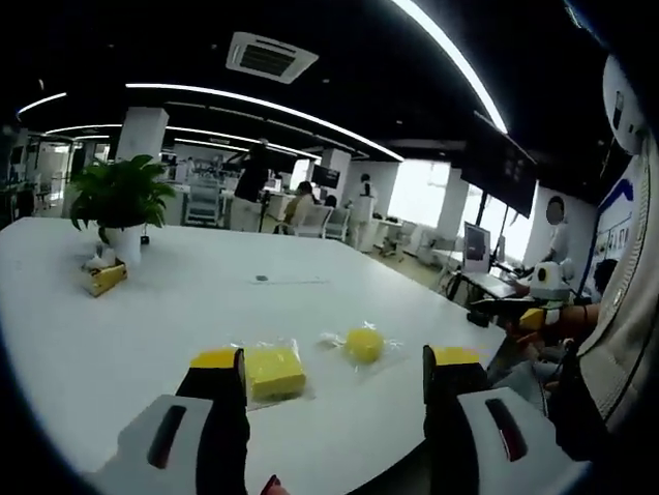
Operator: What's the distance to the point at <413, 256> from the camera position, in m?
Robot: approx. 5.118 meters
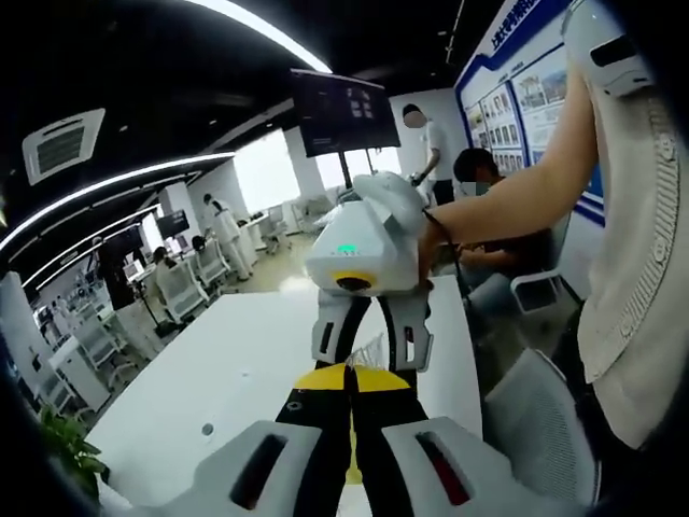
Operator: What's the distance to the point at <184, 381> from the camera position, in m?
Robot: approx. 0.539 meters
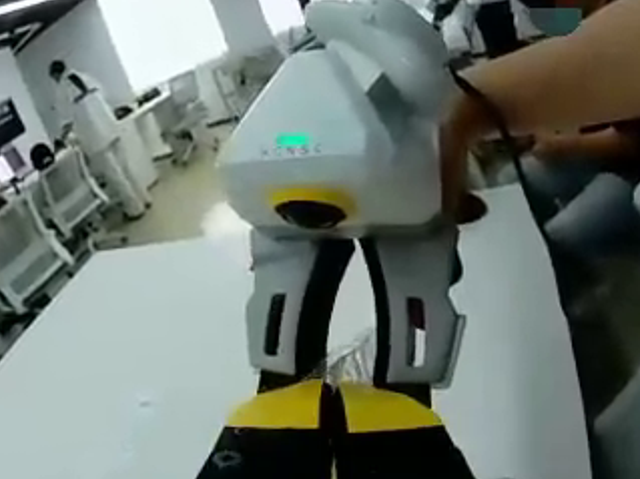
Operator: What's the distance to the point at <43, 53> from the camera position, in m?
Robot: approx. 5.147 meters
